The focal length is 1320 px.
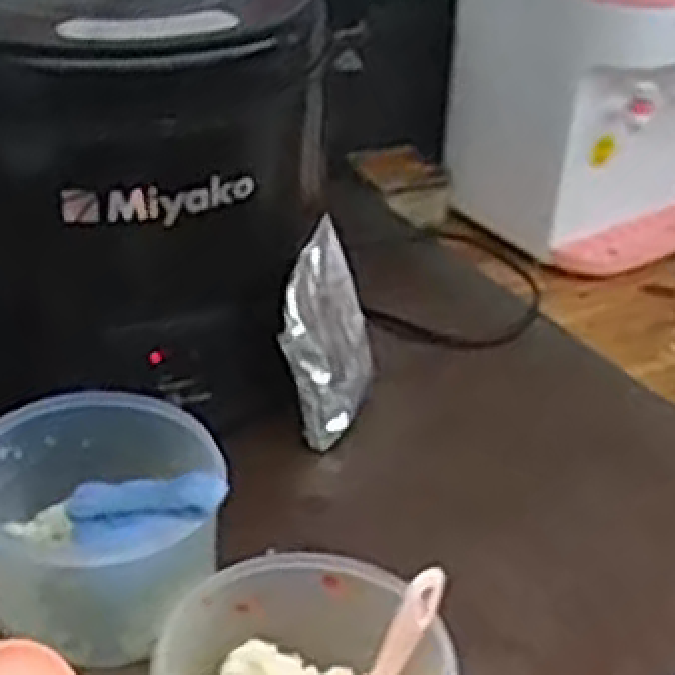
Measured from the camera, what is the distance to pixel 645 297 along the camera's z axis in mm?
1538

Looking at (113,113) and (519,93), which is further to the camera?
(519,93)

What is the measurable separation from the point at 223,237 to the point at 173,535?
1.018 ft

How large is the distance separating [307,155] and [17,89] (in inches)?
9.19

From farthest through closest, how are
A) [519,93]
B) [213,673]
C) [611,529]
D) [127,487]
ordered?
[519,93] → [611,529] → [127,487] → [213,673]

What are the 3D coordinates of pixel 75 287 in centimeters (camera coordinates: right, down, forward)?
(-21.4, -4.0, 110.8)

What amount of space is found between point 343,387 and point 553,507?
21.2cm

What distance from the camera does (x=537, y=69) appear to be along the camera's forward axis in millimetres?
1501

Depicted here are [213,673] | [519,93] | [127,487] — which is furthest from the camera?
[519,93]

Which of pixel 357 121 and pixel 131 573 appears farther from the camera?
pixel 357 121

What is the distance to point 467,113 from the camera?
1.63 m

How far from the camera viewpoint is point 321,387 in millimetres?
1116

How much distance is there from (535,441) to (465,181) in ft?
1.99

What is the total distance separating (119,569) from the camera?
0.89 m

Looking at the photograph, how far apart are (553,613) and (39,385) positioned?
0.47m

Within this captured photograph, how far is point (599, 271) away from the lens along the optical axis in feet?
5.18

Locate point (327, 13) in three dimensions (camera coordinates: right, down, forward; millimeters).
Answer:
(-7, -261, 1094)

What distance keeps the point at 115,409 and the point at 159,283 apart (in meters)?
0.17

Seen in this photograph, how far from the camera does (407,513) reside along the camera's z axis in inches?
42.59

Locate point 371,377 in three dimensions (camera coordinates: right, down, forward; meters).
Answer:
(0.031, 0.037, 1.204)

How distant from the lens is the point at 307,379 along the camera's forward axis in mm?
1110

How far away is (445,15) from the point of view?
160.7cm

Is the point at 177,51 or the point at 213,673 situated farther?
the point at 177,51
